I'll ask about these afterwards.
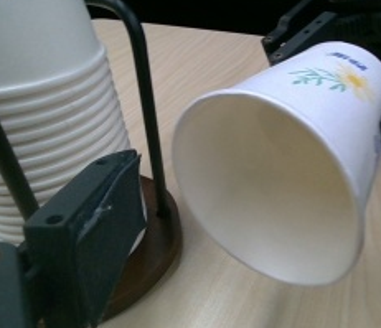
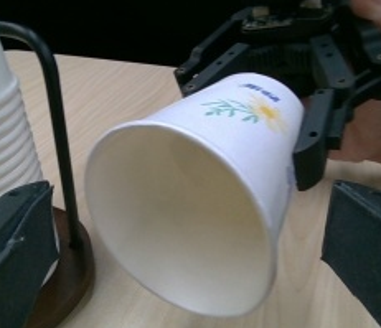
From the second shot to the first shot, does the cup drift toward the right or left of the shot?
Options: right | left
right
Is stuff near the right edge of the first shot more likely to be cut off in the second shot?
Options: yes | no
no
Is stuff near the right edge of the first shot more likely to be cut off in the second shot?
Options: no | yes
no
